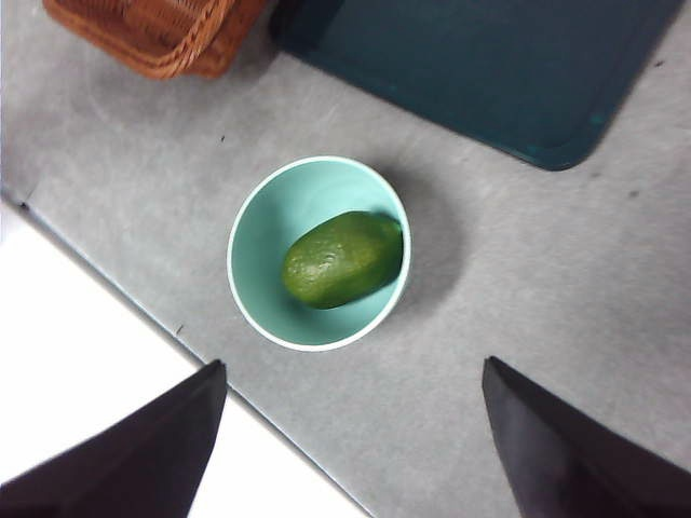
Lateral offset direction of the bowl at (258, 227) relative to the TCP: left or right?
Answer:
left
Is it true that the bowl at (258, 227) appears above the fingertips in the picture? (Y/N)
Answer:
Y.
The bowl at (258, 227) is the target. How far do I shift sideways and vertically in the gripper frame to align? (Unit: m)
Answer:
Shift 0.064 metres left and 0.027 metres down.
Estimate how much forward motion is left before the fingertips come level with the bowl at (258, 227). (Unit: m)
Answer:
It's 0.207 metres.
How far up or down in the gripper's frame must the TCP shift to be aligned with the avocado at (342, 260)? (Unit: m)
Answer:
Move the gripper 0.035 metres down.
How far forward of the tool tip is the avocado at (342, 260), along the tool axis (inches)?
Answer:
Approx. 6.6 inches.
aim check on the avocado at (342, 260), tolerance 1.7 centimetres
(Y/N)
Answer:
N
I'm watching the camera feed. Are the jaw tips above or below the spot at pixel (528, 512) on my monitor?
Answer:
The jaw tips appear above the spot at pixel (528, 512) in the image.
